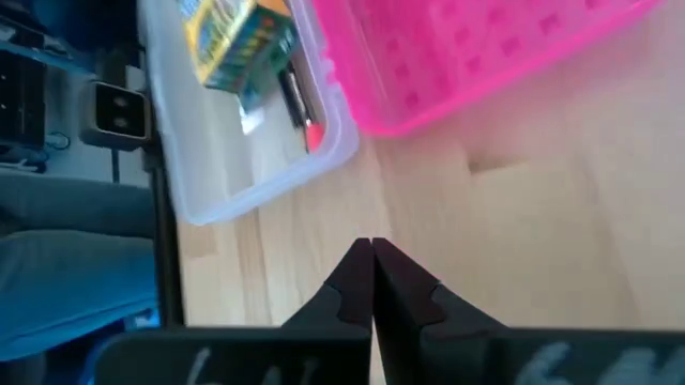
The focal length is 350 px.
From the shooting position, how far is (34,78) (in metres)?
2.128

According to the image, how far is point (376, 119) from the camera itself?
193mm

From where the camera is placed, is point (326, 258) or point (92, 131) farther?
point (92, 131)

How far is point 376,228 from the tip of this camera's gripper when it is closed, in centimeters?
8.4

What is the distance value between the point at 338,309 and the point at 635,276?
13.7 centimetres

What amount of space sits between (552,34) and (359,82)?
96 millimetres

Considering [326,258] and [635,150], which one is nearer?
[635,150]

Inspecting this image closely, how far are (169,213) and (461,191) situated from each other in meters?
0.239

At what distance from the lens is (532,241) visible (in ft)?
0.500

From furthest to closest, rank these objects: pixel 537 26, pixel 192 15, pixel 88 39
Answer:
pixel 88 39 → pixel 192 15 → pixel 537 26

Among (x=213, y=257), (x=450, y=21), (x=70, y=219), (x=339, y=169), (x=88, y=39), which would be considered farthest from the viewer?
(x=88, y=39)

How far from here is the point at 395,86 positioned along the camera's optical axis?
0.619 ft

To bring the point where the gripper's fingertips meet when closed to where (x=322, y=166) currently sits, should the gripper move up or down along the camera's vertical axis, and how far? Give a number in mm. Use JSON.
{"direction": "up", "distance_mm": 34}

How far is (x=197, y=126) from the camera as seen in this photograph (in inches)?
10.87

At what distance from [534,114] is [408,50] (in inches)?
2.85

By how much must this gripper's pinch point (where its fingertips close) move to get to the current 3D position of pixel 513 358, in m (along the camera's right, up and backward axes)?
(0.007, 0.001, 0.074)

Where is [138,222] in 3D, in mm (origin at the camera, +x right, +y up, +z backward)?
(-497, -76, -853)

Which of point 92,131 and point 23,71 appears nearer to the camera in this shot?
point 92,131

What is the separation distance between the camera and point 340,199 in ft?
0.674

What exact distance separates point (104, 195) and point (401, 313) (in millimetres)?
932

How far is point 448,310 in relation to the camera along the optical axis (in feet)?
0.200

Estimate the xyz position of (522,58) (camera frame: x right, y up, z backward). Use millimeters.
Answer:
(84, 61, -157)

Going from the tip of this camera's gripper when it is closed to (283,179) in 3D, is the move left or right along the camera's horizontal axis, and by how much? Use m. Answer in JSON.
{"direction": "left", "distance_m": 0.045}

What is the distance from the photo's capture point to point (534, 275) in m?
0.151

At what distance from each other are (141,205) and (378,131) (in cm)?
86.5

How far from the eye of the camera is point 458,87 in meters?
0.171

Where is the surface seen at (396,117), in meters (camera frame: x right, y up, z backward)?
(0.031, 0.041, -0.187)
